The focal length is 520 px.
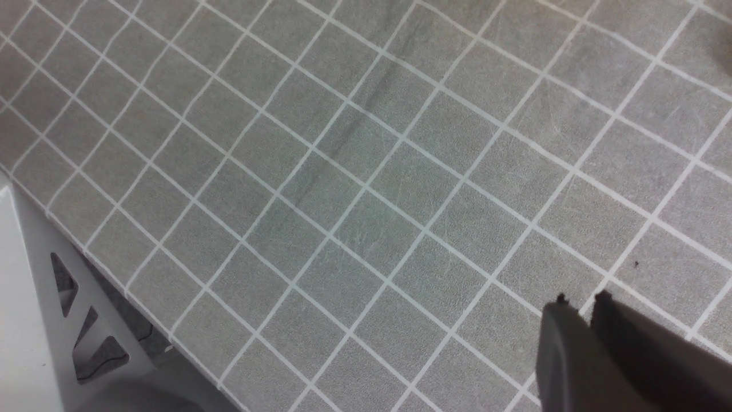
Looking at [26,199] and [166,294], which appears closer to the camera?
[166,294]

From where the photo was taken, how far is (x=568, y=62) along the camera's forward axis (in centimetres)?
31.4

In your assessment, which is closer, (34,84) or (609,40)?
(609,40)

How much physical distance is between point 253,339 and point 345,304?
67 millimetres

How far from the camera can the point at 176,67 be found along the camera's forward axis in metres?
0.393

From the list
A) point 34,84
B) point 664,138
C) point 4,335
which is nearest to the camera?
point 664,138

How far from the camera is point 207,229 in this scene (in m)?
0.362

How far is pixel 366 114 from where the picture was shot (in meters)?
0.345

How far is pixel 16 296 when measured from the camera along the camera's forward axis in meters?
0.455

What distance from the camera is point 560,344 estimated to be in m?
0.093

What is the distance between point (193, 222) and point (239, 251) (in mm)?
44

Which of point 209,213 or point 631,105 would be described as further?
point 209,213

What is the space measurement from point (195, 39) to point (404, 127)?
181 millimetres

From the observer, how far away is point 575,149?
30.4 centimetres

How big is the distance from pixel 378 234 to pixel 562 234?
109 mm

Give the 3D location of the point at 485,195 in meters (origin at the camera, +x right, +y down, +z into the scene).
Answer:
(0.066, -0.012, 0.314)

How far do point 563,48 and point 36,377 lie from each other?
0.524 metres

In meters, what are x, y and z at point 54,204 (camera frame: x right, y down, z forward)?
(-0.248, -0.009, 0.402)

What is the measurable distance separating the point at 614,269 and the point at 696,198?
0.058 meters

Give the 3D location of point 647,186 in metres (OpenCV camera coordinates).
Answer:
(0.151, -0.017, 0.290)

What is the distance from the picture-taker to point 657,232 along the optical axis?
28.5cm

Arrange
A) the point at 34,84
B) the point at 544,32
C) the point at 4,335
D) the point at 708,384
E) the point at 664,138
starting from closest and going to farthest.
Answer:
the point at 708,384 < the point at 664,138 < the point at 544,32 < the point at 34,84 < the point at 4,335

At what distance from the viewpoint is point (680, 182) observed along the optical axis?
0.286m
